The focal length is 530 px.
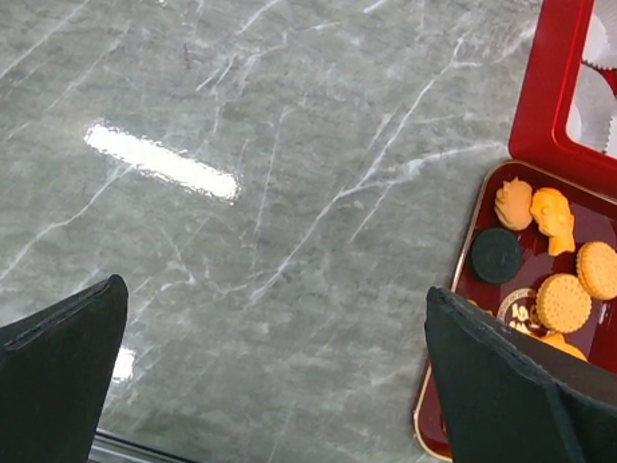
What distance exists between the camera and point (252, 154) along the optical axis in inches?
15.44

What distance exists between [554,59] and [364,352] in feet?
0.897

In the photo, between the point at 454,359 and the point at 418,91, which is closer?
the point at 454,359

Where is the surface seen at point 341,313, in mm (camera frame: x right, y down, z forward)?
(25, 63, 401)

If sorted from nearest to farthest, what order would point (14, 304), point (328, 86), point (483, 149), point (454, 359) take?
point (454, 359)
point (14, 304)
point (328, 86)
point (483, 149)

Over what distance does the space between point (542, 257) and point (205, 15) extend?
333 mm

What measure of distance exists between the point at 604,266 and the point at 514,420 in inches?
16.02

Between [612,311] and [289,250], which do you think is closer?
[289,250]

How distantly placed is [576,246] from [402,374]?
187 mm

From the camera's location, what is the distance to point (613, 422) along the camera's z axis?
63 millimetres

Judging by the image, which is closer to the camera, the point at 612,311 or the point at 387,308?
the point at 387,308

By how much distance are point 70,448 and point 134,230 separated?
0.271 meters

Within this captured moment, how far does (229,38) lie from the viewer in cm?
39.3

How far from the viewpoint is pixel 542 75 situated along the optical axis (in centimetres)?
42.4

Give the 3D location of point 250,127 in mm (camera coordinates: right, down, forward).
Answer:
(-43, -78, 393)

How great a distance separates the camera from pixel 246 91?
39.4cm

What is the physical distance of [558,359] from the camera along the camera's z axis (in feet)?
0.308

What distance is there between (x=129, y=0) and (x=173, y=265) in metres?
0.196

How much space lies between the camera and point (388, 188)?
1.364ft

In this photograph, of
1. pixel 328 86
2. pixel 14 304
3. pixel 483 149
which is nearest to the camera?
pixel 14 304

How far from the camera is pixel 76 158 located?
0.363m

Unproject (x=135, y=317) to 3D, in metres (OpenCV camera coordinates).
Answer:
(-0.122, 0.061, 0.366)

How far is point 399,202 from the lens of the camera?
0.417 meters
